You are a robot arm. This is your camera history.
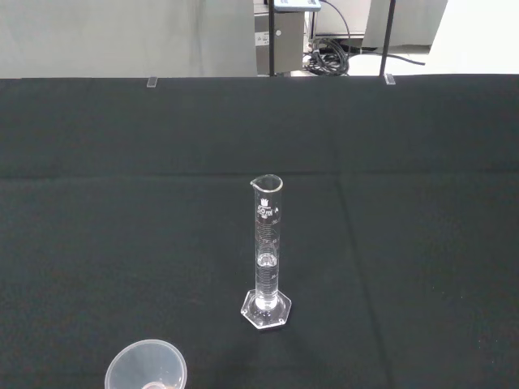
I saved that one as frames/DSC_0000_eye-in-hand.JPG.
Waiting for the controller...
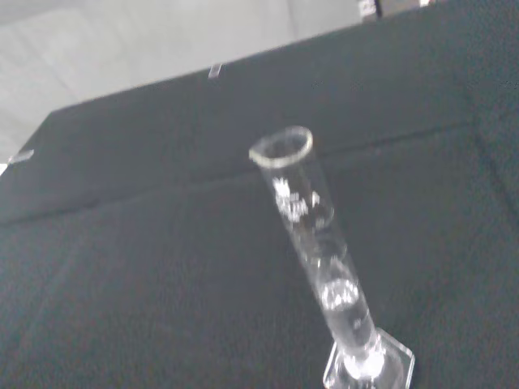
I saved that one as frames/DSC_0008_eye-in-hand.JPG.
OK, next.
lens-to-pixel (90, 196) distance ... 0.6 metres
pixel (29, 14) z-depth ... 1.9 metres
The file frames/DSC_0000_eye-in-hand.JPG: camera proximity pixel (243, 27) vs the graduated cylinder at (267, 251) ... the graduated cylinder at (267, 251)
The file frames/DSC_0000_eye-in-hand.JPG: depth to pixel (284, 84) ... 1.0 metres
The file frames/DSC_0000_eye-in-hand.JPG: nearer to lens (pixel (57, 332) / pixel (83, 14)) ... pixel (57, 332)
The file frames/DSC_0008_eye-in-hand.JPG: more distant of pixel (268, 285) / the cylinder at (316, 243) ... pixel (268, 285)
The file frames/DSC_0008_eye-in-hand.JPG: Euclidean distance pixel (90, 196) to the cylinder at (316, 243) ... 0.5 metres
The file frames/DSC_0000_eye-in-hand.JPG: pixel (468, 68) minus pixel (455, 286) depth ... 1.1 metres
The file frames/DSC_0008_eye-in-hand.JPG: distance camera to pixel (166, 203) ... 0.6 metres
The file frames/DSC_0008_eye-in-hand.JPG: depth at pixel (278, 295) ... 0.4 metres
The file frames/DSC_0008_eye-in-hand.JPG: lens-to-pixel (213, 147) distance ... 0.6 metres
